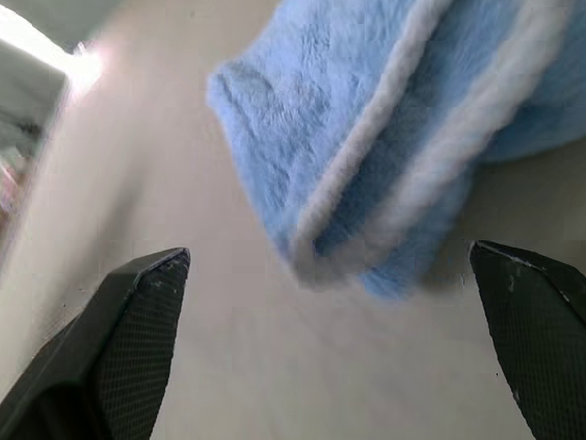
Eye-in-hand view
Prompt: Range to the spot at pixel (64, 364)? I need it in inches. Just the number.
Response: 2.3

Prompt: What is the distance between the camera and the spot at pixel (542, 350)? I need it in inches. Just the number.
Response: 2.8

Prompt: what depth is the spot at pixel (585, 301) at
I need it in inches. Just the number.
Response: 2.6

Prompt: Compute the depth difference, the spot at pixel (308, 331) minus the spot at pixel (145, 279). I need it in inches. Just the number.
Response: 3.5

